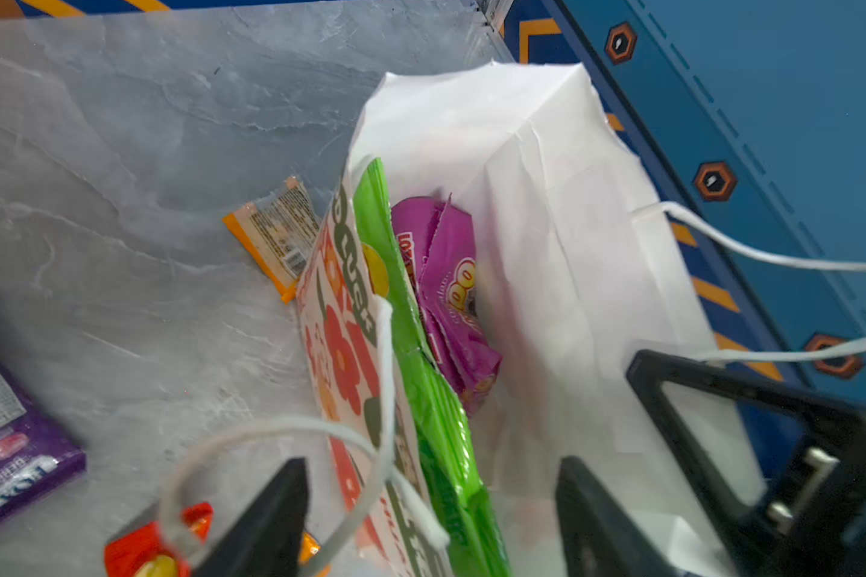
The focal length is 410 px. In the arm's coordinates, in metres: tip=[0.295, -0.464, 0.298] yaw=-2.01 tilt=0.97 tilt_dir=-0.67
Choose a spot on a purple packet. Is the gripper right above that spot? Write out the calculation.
Purple packet: at (452, 283)
Where the gripper would land: (392, 480)
Offset right in the image ≈ 0.059 m
Offset up in the image ≈ 0.105 m
Image right, in the arm's axes = (cos(yaw), sin(yaw)) = (cos(-2.01), sin(-2.01)) = (-0.425, -0.905)
Image up, in the arm's axes = (-sin(yaw), cos(yaw)) = (0.905, -0.425)
Move = offset right · image right + offset up · image up = 0.059 · (-0.425, -0.905) + 0.105 · (0.905, -0.425) = (0.070, -0.098) m
Goal = tip + move = (0.295, -0.464) + (0.070, -0.098) = (0.365, -0.562) m
Distance to move = √(0.070² + (-0.098)²) = 0.120 m
Lined up (within 0.02 m)? 0.120 ≥ 0.02, so no
